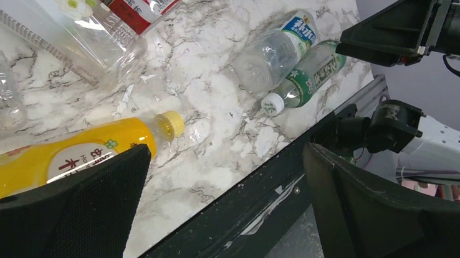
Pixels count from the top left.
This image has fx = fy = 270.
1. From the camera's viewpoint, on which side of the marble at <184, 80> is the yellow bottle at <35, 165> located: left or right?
left
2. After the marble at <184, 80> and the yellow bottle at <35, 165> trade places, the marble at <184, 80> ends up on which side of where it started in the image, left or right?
left
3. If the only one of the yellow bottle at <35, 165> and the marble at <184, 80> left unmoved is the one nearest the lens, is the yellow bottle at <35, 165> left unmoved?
yes
